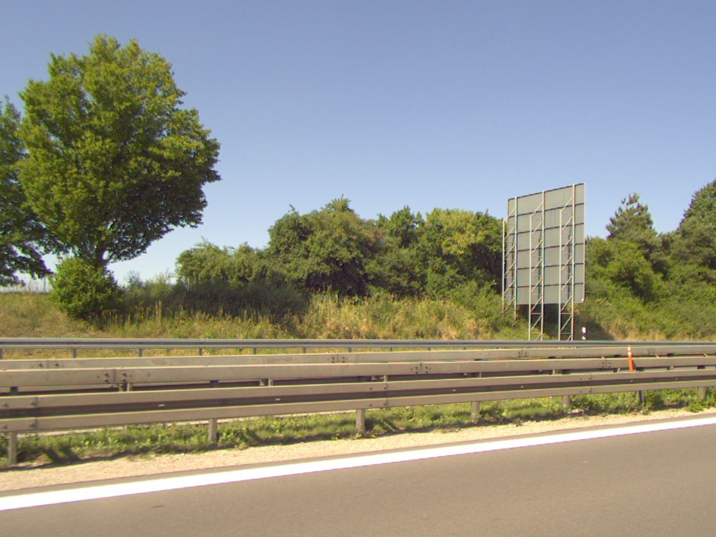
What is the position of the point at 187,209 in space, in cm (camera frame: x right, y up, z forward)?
(-701, 233, 2492)

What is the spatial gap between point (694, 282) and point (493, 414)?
49.1 m

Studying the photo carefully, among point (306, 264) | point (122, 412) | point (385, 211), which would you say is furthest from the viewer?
point (385, 211)

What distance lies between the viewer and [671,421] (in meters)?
9.03

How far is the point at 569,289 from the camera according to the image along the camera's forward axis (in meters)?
32.8

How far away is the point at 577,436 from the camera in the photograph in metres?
7.73

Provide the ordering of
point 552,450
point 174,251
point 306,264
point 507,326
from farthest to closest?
point 507,326
point 174,251
point 306,264
point 552,450

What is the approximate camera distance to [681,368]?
11352 millimetres

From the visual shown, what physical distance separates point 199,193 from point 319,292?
6974 millimetres

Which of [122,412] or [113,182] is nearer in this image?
[122,412]

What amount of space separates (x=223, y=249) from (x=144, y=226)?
10.7 m

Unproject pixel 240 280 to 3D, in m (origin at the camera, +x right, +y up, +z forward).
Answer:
(-5.17, -0.54, 26.39)

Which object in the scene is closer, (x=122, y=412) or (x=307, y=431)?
(x=122, y=412)

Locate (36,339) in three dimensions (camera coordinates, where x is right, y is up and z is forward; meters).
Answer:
(-9.50, -2.02, 17.42)

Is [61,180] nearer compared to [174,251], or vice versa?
[61,180]

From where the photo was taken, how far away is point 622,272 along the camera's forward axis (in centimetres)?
4653

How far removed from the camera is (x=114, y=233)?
22.0 metres

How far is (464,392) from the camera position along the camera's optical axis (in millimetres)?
8325

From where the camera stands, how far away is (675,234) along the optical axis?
5585 cm

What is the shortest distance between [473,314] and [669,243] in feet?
99.4

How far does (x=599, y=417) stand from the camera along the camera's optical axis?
31.4ft

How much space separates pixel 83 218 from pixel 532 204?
2378 cm

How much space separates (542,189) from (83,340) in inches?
1014
